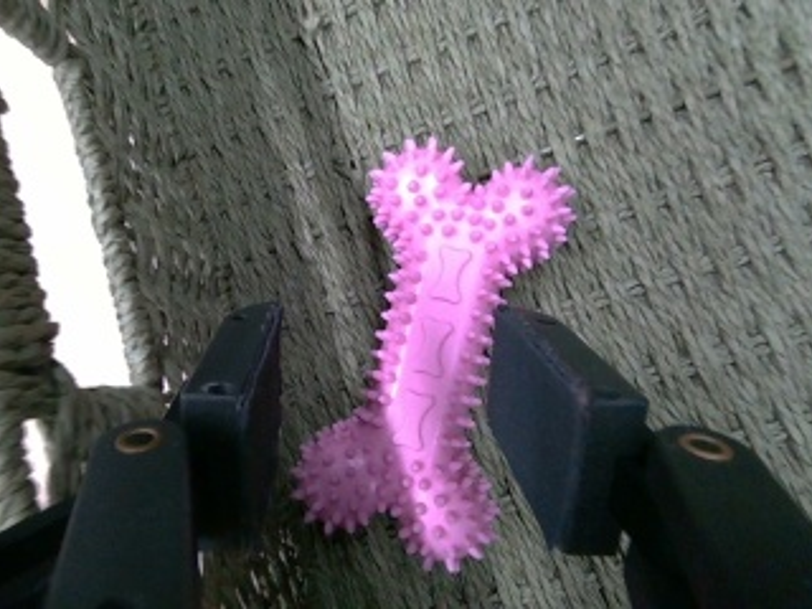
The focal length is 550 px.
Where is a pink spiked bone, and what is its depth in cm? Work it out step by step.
Pixel: (386, 463)
Opposite edges: (391, 513), (472, 188)
Span in pixels = sqrt((472 - 391)**2 + (513 - 188)**2) = 335 px
True span ~ 8.8 cm
Depth = focal length * true span / span in pixels = 550 * 8.8 / 335 = 14.4 cm
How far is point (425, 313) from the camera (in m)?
0.14
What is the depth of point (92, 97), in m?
0.14
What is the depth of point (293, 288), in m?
0.19
